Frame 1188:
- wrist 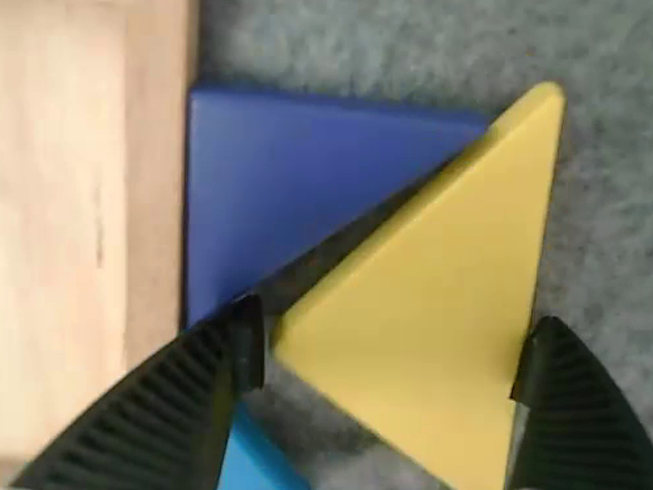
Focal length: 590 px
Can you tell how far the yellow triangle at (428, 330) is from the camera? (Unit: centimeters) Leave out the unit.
12.2
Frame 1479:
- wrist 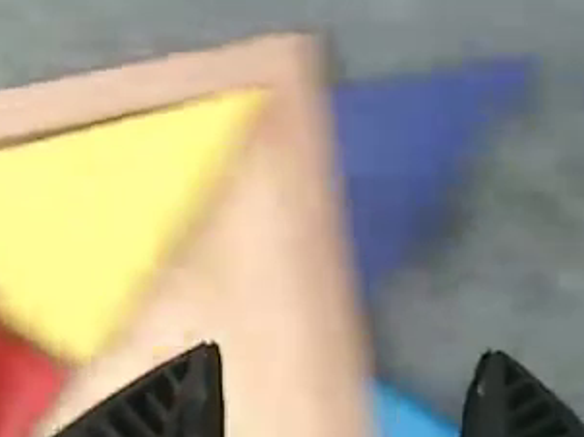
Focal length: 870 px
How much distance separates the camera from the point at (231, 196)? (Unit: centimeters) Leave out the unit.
19.9
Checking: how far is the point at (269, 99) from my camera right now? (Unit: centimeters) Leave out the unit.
19.8
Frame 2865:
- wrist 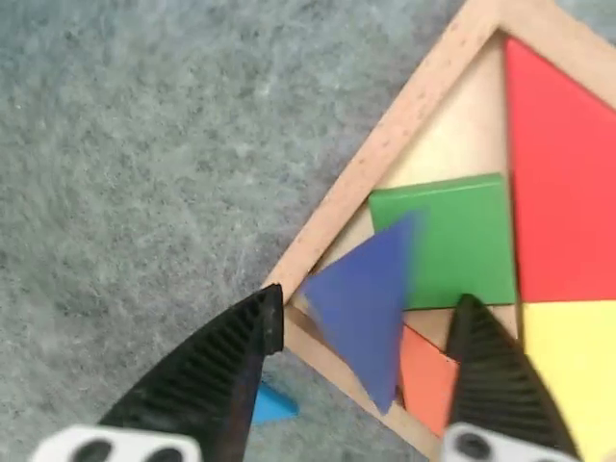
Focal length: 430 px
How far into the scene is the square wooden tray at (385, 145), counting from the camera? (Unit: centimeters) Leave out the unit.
12.8
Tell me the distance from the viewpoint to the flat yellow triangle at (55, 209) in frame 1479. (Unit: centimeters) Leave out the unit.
19.8
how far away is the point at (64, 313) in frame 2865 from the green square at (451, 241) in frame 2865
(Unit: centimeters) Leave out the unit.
16.7
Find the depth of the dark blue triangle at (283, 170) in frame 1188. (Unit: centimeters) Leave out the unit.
10.8
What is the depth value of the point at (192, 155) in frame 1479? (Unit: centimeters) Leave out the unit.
19.8
